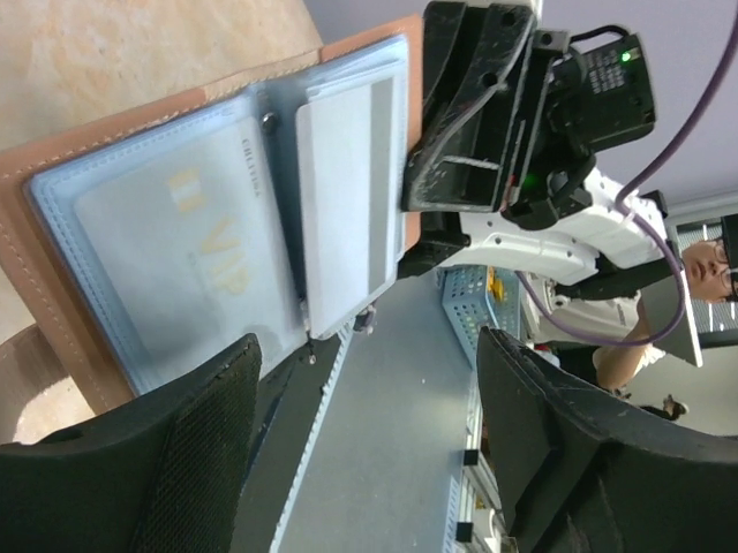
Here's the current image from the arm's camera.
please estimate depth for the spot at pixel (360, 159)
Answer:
6.7 inches.
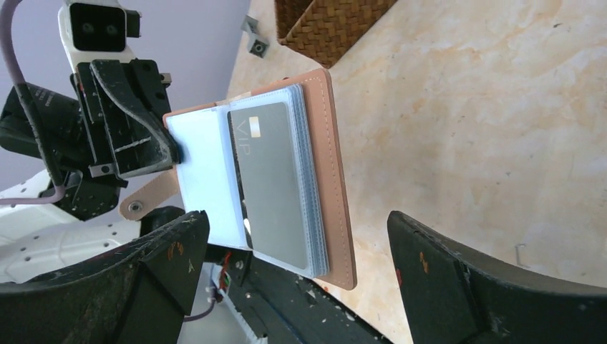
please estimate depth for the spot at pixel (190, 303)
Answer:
4.9 inches.
